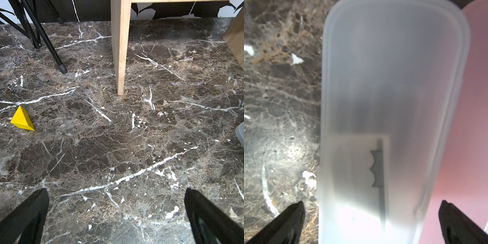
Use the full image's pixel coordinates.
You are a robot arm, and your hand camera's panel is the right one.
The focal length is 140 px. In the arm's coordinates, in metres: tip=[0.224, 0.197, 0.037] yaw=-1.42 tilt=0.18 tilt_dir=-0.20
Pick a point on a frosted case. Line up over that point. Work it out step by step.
Frosted case: at (388, 83)
Going straight down, the gripper lands at: (368, 179)
Error right in the image ≈ 0.014 m
Error up in the image ≈ 0.074 m
Image right, in the arm's axes = (cos(yaw), sin(yaw)) = (cos(-1.42), sin(-1.42)) = (0.150, -0.989)
Image up, in the arm's axes = (-sin(yaw), cos(yaw)) = (0.989, 0.150)
Move = error right * image right + error up * image up = 0.014 * (0.150, -0.989) + 0.074 * (0.989, 0.150) = (0.075, -0.003) m
Goal = tip + move = (0.224, 0.197) + (0.075, -0.003) = (0.299, 0.194) m
Length of the move = sqrt(0.075^2 + (-0.003)^2) = 0.075 m
Lined up before the move (within 0.02 m)? 0.075 >= 0.02, so no
